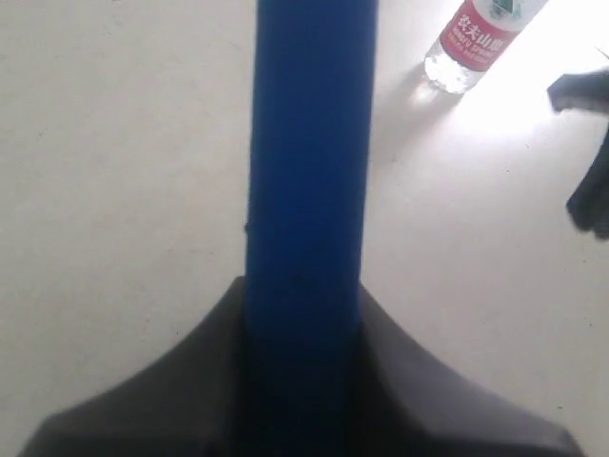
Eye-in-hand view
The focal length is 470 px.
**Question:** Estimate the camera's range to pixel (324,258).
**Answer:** Approximately 92 millimeters

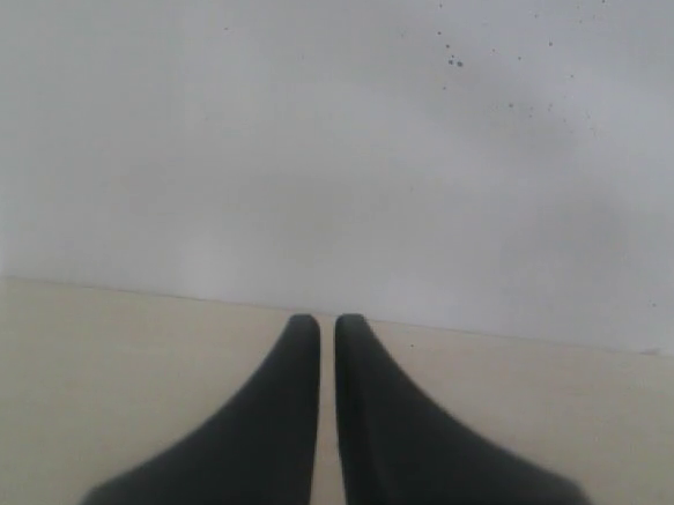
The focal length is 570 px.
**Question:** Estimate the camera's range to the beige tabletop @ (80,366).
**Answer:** Approximately 565 millimeters

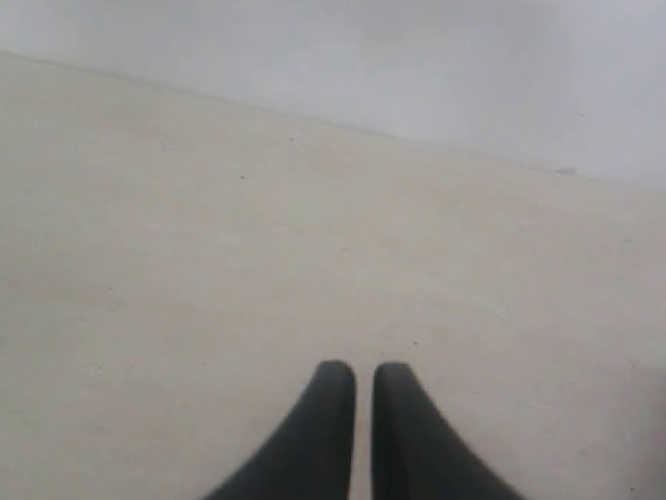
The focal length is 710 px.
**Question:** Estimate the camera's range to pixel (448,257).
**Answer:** Approximately 543 millimeters

